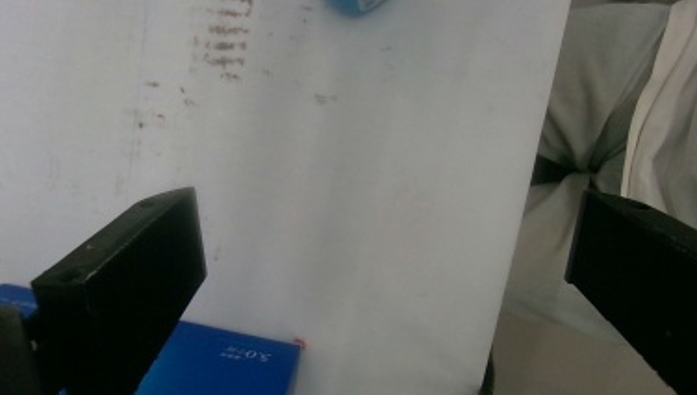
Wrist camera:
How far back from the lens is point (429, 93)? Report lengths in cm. about 29.2 cm
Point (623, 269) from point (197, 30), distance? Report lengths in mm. about 301 mm
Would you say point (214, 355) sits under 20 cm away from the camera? nope
